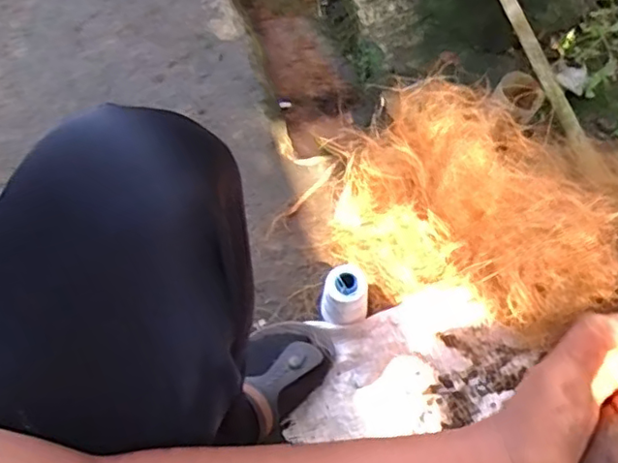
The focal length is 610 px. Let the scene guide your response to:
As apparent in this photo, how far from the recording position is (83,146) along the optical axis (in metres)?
0.366

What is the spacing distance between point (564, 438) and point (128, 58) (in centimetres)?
92.1

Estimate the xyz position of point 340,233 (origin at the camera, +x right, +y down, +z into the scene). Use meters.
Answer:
(0.043, 0.003, 0.841)

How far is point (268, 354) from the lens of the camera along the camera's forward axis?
29.55 inches

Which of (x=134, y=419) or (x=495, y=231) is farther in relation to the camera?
(x=495, y=231)

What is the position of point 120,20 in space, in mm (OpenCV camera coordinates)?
(-323, -361, 1050)

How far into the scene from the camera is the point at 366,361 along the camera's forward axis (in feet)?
2.490

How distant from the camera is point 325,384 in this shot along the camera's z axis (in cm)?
76.6

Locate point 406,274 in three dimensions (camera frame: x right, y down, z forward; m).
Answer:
(0.125, 0.055, 0.786)

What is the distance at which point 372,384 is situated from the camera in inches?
29.86

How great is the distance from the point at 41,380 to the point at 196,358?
8.9 cm

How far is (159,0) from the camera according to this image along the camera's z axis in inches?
42.24

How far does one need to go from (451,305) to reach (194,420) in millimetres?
473

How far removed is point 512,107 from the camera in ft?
2.573

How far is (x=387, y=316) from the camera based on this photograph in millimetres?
771

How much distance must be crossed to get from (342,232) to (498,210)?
0.210 m

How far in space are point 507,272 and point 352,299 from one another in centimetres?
18.3

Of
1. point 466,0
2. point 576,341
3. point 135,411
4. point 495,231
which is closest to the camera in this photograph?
point 576,341

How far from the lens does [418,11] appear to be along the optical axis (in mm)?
1052

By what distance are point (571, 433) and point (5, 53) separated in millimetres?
1066

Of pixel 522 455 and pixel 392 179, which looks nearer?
pixel 522 455

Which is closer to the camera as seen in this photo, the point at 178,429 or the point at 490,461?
the point at 490,461

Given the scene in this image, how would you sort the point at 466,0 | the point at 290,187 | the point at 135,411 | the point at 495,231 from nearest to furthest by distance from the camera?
the point at 135,411
the point at 495,231
the point at 290,187
the point at 466,0
